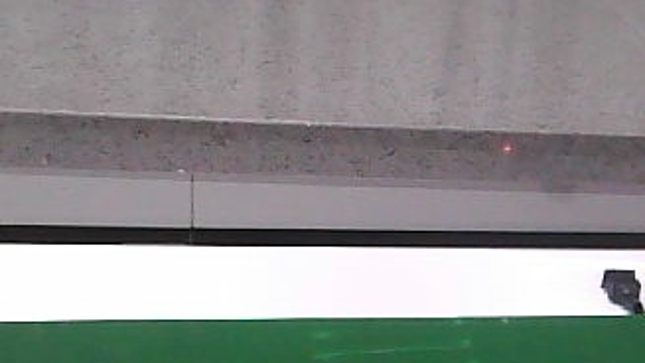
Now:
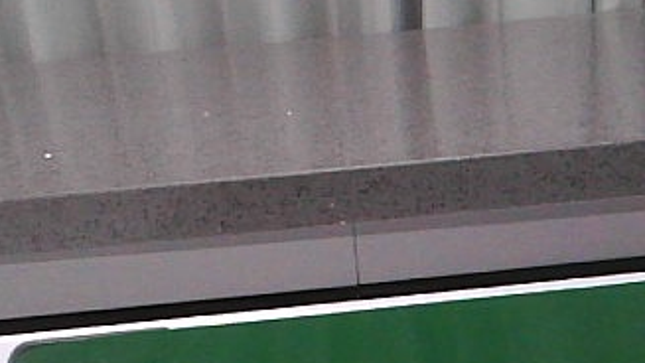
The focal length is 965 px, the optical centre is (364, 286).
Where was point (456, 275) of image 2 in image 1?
[293, 231]
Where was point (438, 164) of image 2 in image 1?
[287, 127]
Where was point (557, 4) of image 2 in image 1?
out of view
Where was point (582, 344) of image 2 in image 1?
out of view
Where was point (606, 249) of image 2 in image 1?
[442, 223]
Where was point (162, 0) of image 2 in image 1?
out of view
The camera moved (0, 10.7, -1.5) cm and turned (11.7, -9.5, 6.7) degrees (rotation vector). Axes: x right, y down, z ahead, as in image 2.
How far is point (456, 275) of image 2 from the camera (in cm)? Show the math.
Same point in image 1: (293, 231)
Lens distortion: small
Without the rotation = (293, 231) rotated by (-11.7, 9.5, -6.7) degrees = (459, 429)
Disparity in y = 429 - 275 = 154 px
Pixels from centre = 429 - 286 = 143 px
Depth = (focal length × move down - pixels from centre × move ahead) / disparity = (965 × 10.7 - 143 × (-1.5)) / 154 = (10325.5 - (-214.5)) / 154 = 10540 / 154 = 68.4 cm
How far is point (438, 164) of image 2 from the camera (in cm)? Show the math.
Same point in image 1: (287, 127)
Lens distortion: small
Without the rotation = (287, 127) rotated by (-11.7, 9.5, -6.7) degrees = (441, 326)
Disparity in y = 326 - 164 = 162 px
Pixels from centre = 326 - 286 = 40 px
Depth = (focal length × move down - pixels from centre × move ahead) / disparity = (965 × 10.7 - 40 × (-1.5)) / 162 = (10325.5 - (-60)) / 162 = 10385.5 / 162 = 64.1 cm
